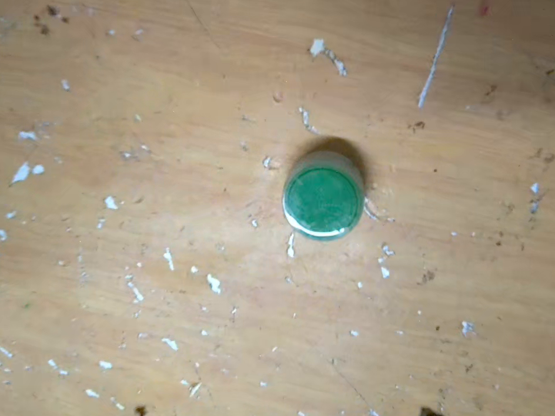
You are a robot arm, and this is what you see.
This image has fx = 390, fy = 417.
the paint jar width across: 3.1 centimeters.
